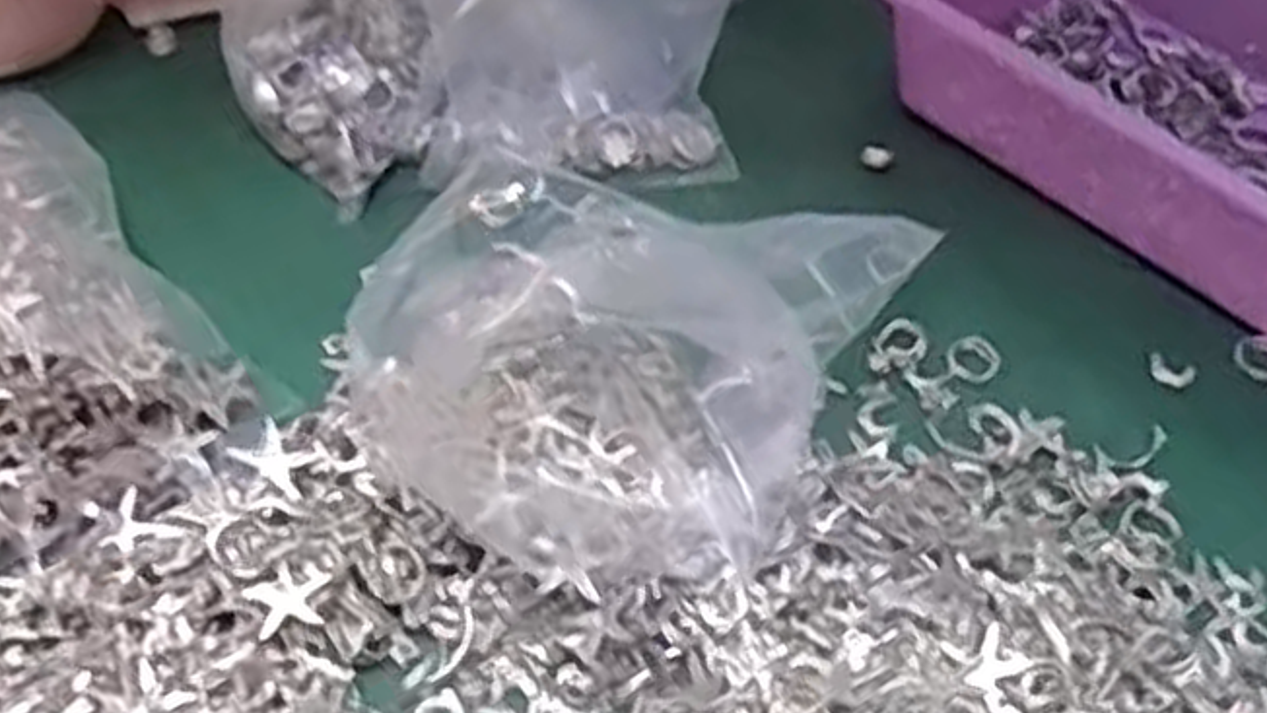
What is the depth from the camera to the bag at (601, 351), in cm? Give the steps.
Edges: (348, 310), (884, 310)
True size across the view ~ 18.0 cm
Size in pixels = 884 - 348 = 536 px
Focal length ~ 1440 px
Distance from the camera = focal length * true size / size in pixels = 1440 * 18.0 / 536 = 48.4 cm
